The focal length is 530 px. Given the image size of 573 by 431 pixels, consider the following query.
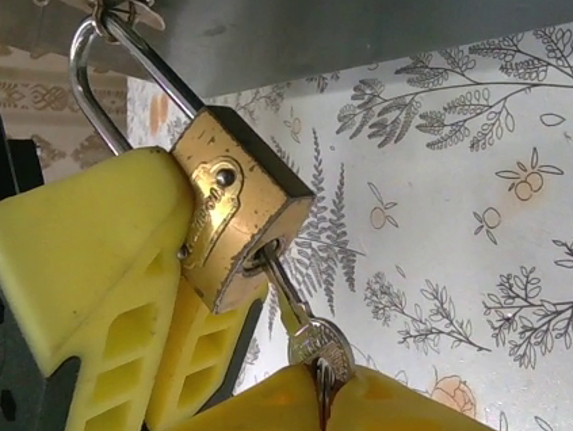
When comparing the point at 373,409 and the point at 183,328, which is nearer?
the point at 373,409

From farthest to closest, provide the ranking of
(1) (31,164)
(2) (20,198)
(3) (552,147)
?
1. (1) (31,164)
2. (3) (552,147)
3. (2) (20,198)

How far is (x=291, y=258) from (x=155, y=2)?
15.6cm

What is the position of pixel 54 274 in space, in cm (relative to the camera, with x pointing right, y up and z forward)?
(-3.9, -1.0, 9.2)

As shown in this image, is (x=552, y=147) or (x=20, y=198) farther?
(x=552, y=147)

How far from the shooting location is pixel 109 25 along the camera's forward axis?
10.7 cm

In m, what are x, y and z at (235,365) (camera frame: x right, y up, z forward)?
(-0.013, -0.037, 0.134)

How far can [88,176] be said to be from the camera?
0.098 meters

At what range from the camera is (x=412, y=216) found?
0.170m

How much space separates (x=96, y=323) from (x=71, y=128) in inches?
25.72

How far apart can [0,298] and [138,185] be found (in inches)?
1.25

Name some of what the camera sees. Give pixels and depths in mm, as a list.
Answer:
- key (317, 346): 90 mm
- padlock (239, 208): 92 mm
- hasp (113, 0): 107 mm

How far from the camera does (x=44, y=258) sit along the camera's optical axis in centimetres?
9.3

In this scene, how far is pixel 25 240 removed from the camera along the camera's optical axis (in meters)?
0.095

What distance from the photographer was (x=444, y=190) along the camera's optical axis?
0.512 ft

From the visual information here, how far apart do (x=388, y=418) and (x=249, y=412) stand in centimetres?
1.9

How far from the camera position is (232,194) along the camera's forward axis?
0.092 m

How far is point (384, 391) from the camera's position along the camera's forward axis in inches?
3.18
